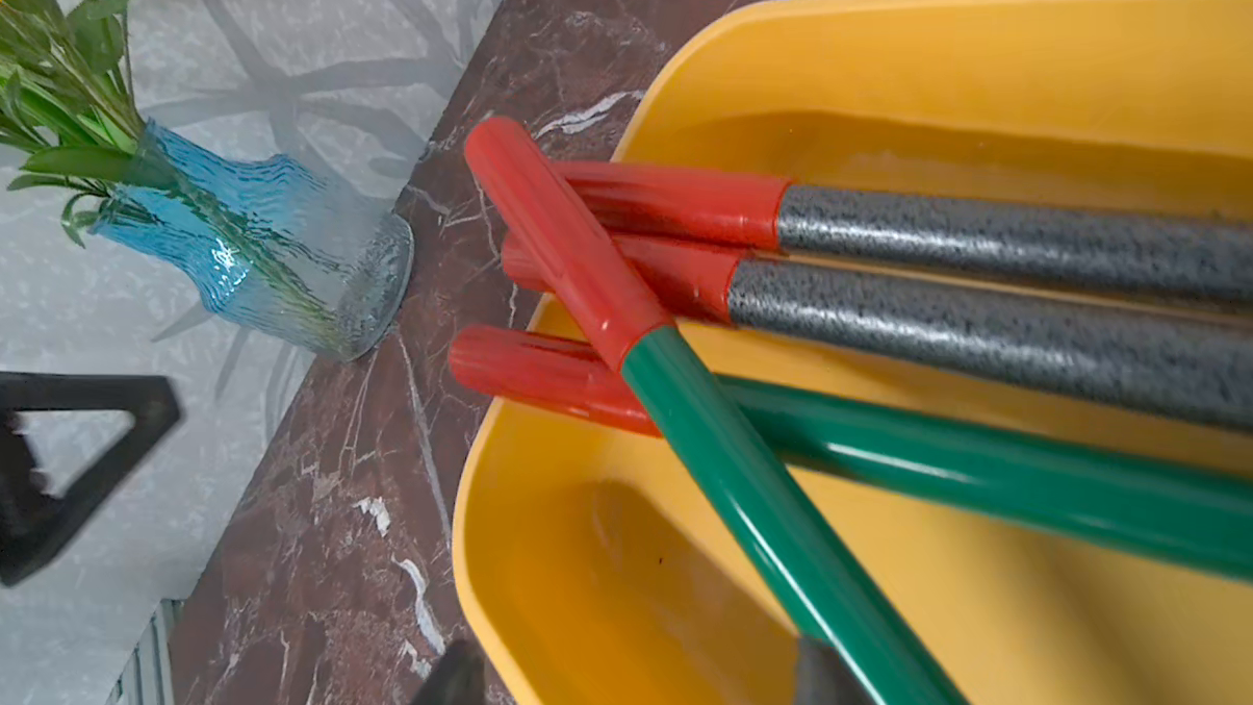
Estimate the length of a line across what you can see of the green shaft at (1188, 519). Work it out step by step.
Physical size: about 2.0 cm
Endpoints: (1178, 564), (1201, 471)
Apparent size = sqrt((1201 - 1178)^2 + (564 - 471)^2) = 96 px
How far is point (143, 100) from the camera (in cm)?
55.6
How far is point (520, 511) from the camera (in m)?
0.29
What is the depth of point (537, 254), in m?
0.24
